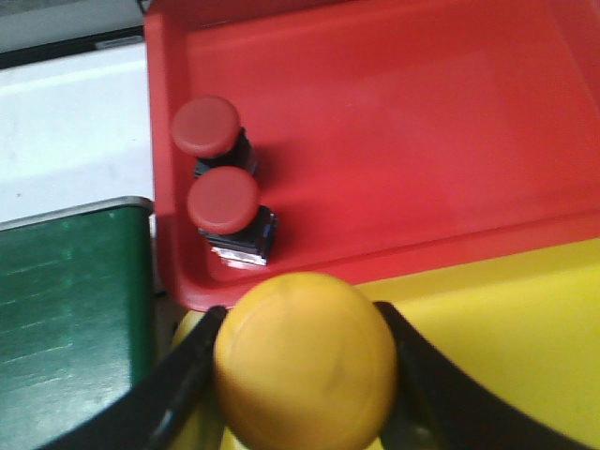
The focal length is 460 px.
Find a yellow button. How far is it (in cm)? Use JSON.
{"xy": [305, 351], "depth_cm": 9.3}
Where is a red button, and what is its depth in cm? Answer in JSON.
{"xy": [223, 205], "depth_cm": 24.3}
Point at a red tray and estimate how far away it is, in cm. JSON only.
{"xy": [424, 131], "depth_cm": 33.4}
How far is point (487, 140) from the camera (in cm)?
32.7
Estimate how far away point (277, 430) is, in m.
0.088
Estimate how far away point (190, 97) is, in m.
0.359
